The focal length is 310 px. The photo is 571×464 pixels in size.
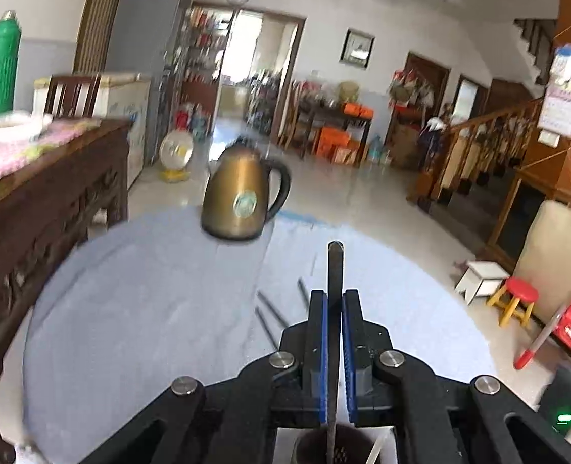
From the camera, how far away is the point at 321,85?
4.293m

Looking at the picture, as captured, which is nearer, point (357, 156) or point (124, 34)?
point (124, 34)

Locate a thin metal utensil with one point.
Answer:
(333, 272)

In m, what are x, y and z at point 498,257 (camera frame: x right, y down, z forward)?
(1.625, 0.212, 1.971)

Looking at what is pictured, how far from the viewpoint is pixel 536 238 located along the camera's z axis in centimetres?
147.0

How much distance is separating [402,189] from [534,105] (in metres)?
2.074

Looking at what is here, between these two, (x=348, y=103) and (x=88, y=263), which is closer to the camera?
(x=88, y=263)

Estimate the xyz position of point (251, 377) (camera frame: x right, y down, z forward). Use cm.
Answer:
(-1.1, 4.1, 8.1)

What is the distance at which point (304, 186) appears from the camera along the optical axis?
304.6 centimetres

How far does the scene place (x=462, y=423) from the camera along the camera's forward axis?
63 millimetres

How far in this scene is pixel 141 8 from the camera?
2.025 m

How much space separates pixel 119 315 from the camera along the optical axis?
0.449 m

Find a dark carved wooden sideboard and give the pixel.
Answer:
(1, 226)

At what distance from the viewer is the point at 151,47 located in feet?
7.356

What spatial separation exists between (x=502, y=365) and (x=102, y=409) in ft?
5.373

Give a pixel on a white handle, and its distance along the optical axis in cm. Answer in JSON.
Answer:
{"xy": [370, 461], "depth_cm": 21.7}

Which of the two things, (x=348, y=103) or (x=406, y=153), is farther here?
(x=406, y=153)

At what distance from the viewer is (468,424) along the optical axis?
2.36 inches

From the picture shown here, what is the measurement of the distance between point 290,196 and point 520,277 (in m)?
1.967

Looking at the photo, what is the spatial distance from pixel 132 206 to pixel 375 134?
13.276ft
